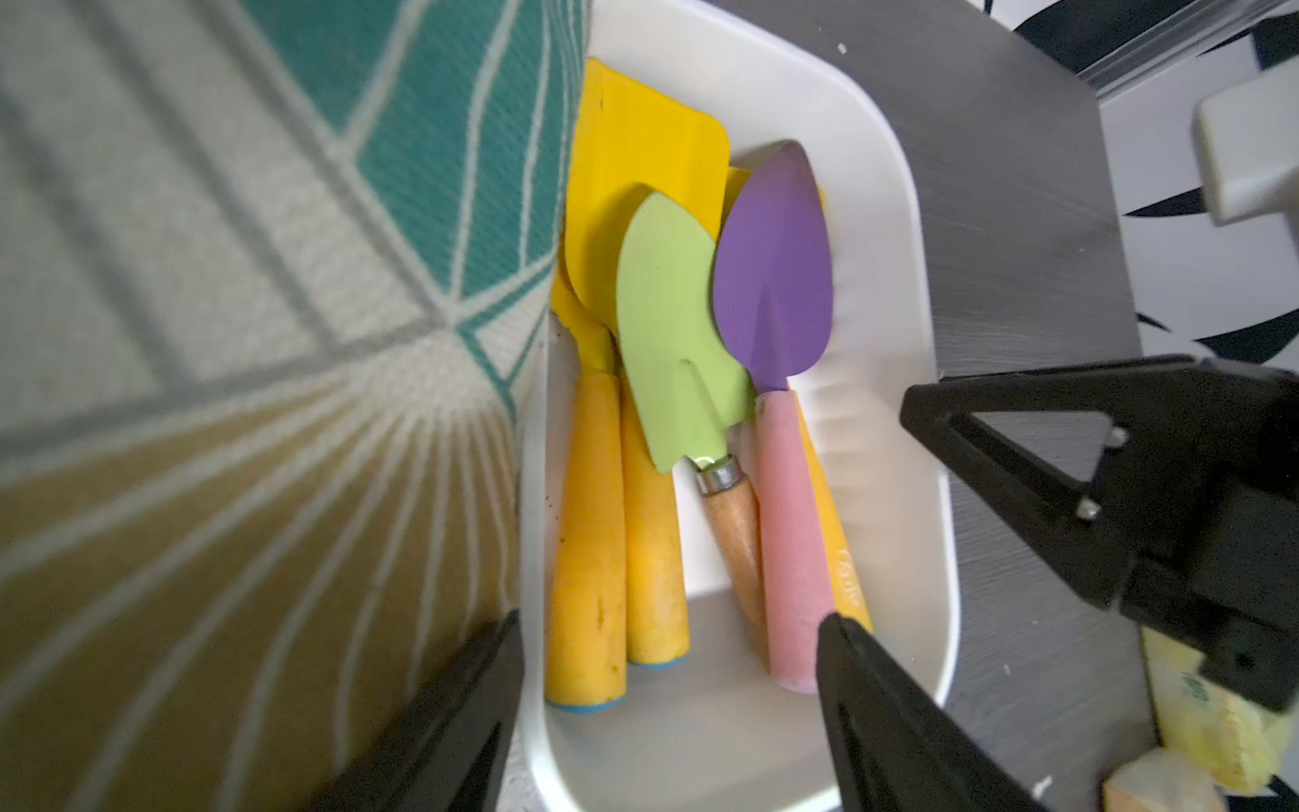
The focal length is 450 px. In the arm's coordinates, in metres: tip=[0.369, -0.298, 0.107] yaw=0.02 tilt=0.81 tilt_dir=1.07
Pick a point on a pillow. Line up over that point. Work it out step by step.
Pillow: at (211, 350)
Going straight down, the gripper lands at: (561, 590)
Error right in the image ≈ -0.070 m
Error up in the image ≈ 0.045 m
Image right, in the arm's axes = (cos(yaw), sin(yaw)) = (cos(0.02), sin(0.02)) = (1.000, 0.020)
Image up, in the arm's axes = (-sin(yaw), cos(yaw)) = (-0.020, 1.000)
Move = error right · image right + error up · image up = -0.070 · (1.000, 0.020) + 0.045 · (-0.020, 1.000) = (-0.071, 0.044) m
New position = tip + move = (0.369, -0.298) + (-0.071, 0.044) = (0.298, -0.254) m
Distance to move = √((-0.071)² + 0.044²) = 0.084 m
Already lined up (within 0.02 m)? 0.084 ≥ 0.02, so no
